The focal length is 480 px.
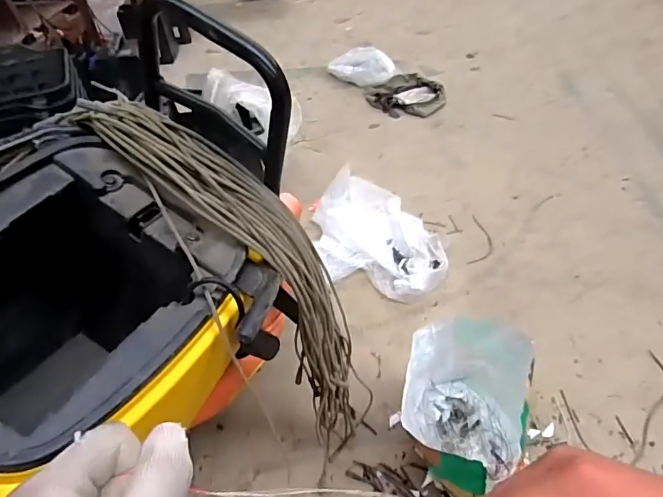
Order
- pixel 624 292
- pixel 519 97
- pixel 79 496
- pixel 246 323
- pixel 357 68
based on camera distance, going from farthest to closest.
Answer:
1. pixel 357 68
2. pixel 519 97
3. pixel 624 292
4. pixel 246 323
5. pixel 79 496

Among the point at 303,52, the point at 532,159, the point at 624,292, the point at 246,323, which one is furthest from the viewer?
the point at 303,52

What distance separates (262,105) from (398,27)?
1.478 metres

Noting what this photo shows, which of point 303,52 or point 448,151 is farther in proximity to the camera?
point 303,52

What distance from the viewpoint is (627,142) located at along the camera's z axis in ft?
4.974

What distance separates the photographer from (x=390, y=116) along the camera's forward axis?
1.742 metres

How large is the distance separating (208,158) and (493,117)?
1.428m

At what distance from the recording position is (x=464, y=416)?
0.896 meters

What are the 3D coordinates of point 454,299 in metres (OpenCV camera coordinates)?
(0.291, 0.120, 1.129)

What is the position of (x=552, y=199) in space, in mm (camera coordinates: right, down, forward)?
(642, -143, 1378)

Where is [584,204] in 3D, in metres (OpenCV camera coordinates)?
(0.718, -0.126, 1.343)

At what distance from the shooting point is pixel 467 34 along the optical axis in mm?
2203

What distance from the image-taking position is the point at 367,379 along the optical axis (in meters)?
1.006

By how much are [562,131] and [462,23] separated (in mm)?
981

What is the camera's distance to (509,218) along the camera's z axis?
133.9 cm

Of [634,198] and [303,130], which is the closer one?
[634,198]

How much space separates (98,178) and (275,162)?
0.186m

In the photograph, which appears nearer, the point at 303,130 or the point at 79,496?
the point at 79,496

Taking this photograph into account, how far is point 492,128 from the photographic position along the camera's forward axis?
167.6 cm

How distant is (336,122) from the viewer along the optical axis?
1.780 m

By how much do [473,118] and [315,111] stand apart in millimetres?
586

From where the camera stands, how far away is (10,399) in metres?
0.617

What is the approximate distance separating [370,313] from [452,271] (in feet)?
0.794
